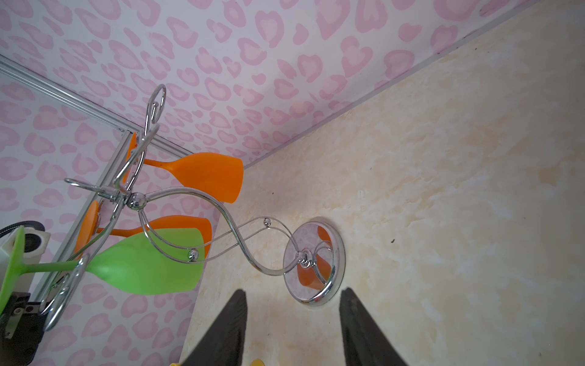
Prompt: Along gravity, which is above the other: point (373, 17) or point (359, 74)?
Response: point (373, 17)

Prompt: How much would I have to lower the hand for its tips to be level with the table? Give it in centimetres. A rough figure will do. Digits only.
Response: 25

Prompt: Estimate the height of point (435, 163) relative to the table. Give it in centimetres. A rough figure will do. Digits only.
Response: 0

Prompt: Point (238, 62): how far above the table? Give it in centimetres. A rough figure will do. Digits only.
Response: 24

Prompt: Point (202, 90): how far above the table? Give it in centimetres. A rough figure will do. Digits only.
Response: 27

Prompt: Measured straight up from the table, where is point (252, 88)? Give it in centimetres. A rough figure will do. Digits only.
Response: 18

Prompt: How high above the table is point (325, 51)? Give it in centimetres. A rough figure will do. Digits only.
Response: 13

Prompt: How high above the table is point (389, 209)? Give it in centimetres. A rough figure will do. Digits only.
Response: 0

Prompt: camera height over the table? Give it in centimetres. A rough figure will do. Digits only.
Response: 32

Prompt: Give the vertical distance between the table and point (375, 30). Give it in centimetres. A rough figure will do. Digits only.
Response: 9

